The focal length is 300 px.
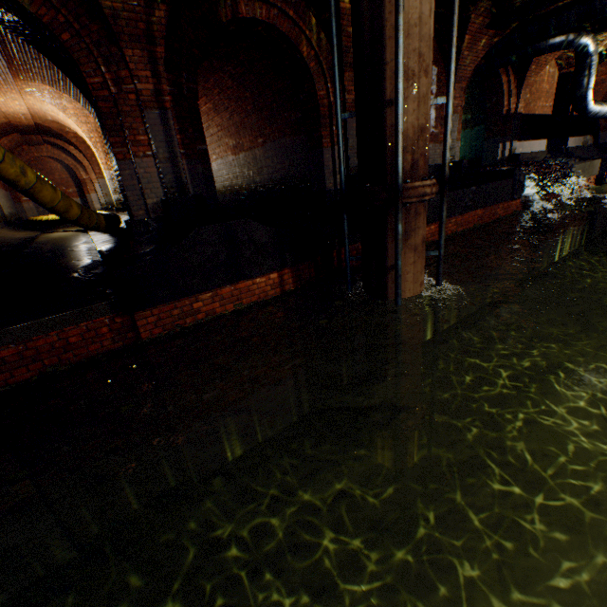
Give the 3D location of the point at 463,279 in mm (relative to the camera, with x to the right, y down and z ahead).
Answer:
(5159, -781, 9797)

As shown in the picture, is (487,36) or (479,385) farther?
(487,36)

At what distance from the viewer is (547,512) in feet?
18.2

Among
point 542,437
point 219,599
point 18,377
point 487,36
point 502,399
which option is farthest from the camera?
point 487,36

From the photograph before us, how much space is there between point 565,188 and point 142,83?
16144mm

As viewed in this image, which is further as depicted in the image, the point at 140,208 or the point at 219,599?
the point at 140,208

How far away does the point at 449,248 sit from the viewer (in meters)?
8.84

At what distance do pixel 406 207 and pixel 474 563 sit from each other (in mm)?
5834

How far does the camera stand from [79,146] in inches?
642

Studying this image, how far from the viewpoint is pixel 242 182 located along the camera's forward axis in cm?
1405

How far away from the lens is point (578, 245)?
1614 cm

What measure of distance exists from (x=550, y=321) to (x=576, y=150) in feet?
47.6

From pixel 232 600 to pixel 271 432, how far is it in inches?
104

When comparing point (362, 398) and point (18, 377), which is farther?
point (362, 398)

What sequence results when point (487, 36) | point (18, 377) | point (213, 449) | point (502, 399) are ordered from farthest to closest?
point (487, 36)
point (502, 399)
point (213, 449)
point (18, 377)

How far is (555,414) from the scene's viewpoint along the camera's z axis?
751 centimetres

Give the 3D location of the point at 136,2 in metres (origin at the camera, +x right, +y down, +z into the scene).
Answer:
(-2.68, -4.81, 4.85)

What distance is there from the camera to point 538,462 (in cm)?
636

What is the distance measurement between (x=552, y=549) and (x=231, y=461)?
5730 millimetres

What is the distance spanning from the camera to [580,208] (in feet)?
48.9

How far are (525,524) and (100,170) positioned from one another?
74.9 feet

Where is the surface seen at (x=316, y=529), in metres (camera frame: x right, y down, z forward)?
(0.23, 4.04, 5.42)

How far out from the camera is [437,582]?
4.79m
